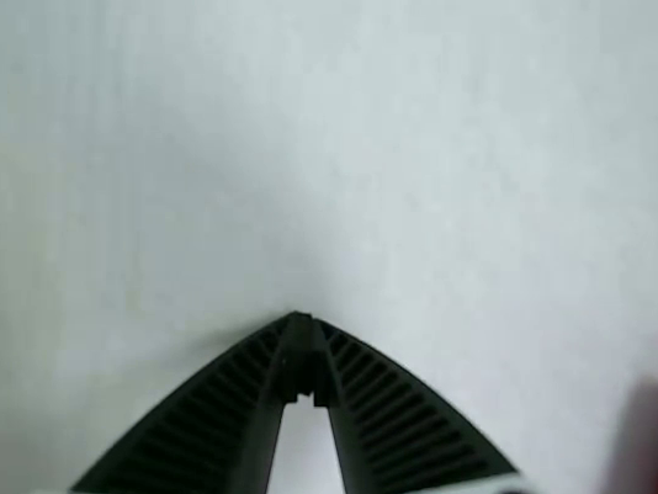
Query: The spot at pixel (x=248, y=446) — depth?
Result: About 3.5 inches
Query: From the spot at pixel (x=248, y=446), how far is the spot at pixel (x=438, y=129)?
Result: About 2.9 inches
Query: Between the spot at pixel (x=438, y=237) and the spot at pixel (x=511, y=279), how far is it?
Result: About 0.8 inches
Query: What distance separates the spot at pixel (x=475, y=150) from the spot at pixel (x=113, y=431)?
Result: About 4.1 inches
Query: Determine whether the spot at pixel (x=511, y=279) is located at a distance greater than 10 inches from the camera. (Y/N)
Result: N
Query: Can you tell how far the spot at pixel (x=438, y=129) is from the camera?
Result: About 4.7 inches
